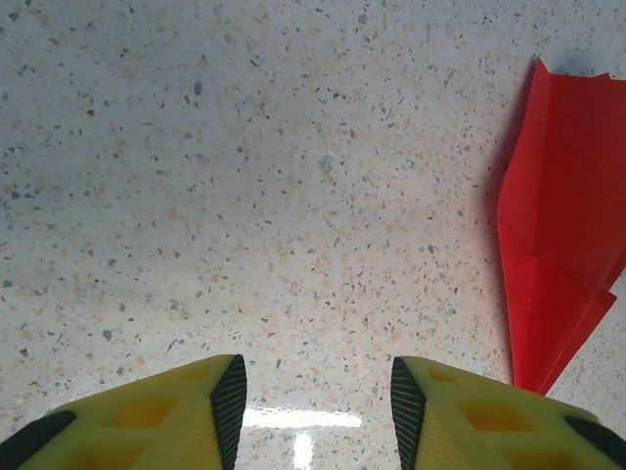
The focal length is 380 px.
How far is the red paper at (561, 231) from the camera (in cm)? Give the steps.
Actual size ≈ 17.2 cm
Edges: (561, 75), (561, 370)
Size in pixels = 370 - 75 = 295 px
Distance from the camera = focal length · actual size / size in pixels = 380 · 17.2 / 295 = 22.2 cm
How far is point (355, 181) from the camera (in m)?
0.184
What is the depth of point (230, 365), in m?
0.082
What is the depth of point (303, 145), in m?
0.173
